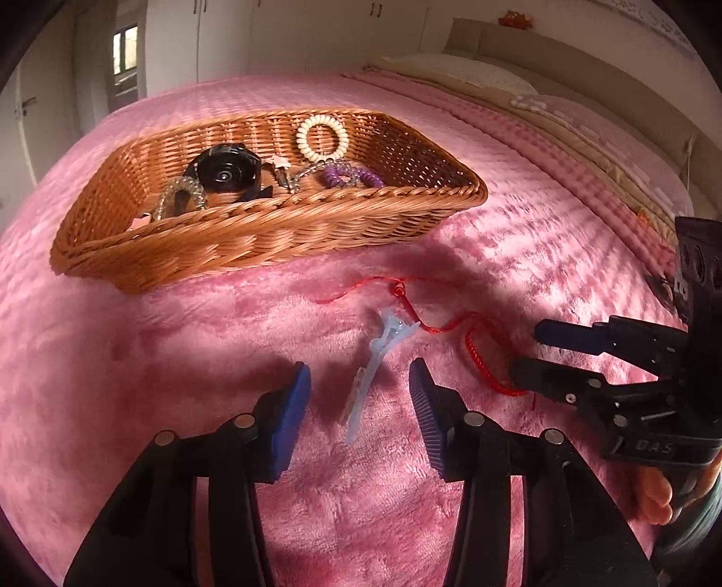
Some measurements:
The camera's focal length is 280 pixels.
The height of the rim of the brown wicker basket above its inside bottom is 1.8 inches.
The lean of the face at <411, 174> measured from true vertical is 19 deg.
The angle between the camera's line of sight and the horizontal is 49 deg.
